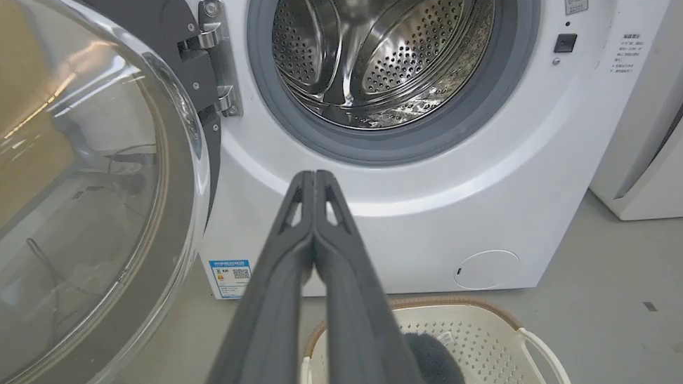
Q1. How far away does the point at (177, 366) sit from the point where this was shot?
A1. Its depth is about 59.1 centimetres.

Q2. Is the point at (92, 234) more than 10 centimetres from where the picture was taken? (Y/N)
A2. Y.

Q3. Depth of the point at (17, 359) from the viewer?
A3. 24.9 centimetres.

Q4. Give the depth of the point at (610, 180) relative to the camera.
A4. Close to 83.8 centimetres.

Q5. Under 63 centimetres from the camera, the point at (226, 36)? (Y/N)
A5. Y.

